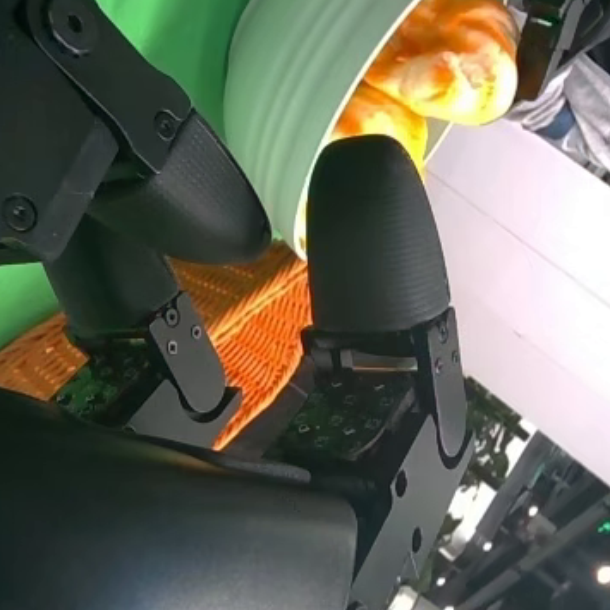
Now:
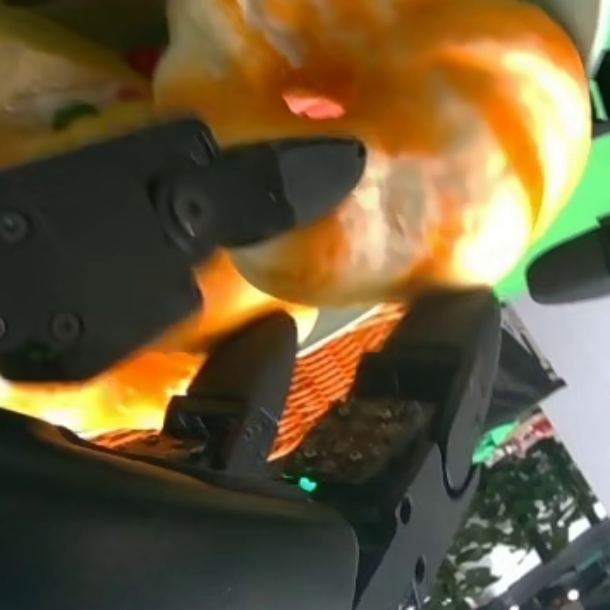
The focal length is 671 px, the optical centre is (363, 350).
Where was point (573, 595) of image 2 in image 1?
[533, 511]
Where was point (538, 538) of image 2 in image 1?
[483, 471]
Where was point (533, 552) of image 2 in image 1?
[483, 485]
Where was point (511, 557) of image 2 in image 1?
[464, 496]
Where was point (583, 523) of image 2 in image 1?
[516, 442]
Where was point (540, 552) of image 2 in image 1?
[489, 483]
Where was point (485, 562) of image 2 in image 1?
[448, 510]
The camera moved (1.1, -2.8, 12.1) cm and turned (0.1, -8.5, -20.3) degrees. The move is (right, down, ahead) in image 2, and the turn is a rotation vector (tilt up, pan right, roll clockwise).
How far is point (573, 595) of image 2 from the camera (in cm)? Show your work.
In image 1: (533, 511)
Lens distortion: small
Corrected for the turn = (533, 511) rotated by (-0.1, 8.5, 20.3) degrees = (571, 588)
Disparity in y = 588 - 595 = -7 px, too small to triangulate
Depth by eye ≈ 514.3 cm
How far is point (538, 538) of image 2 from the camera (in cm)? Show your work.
In image 1: (483, 471)
Lens distortion: small
Corrected for the turn = (483, 471) rotated by (-0.1, 8.5, 20.3) degrees = (535, 529)
Disparity in y = 529 - 538 = -9 px, too small to triangulate
Depth by eye ≈ 460.8 cm
